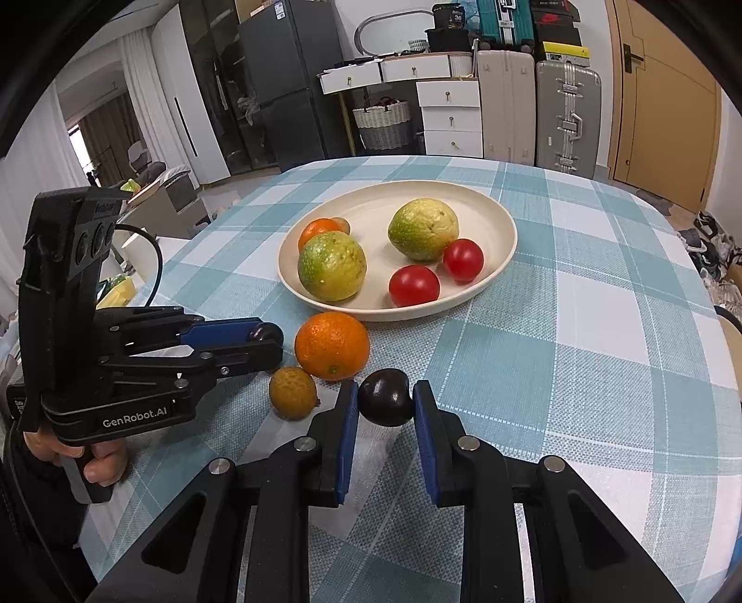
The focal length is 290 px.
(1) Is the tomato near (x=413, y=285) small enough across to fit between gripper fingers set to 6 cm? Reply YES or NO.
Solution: YES
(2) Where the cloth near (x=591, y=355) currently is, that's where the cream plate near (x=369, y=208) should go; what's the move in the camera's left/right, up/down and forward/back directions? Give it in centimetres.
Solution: 14.7 cm right / 14.2 cm down / 14.4 cm back
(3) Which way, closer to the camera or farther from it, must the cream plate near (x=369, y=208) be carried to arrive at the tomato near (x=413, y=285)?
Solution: closer
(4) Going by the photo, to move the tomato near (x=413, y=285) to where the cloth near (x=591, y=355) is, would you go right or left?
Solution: right
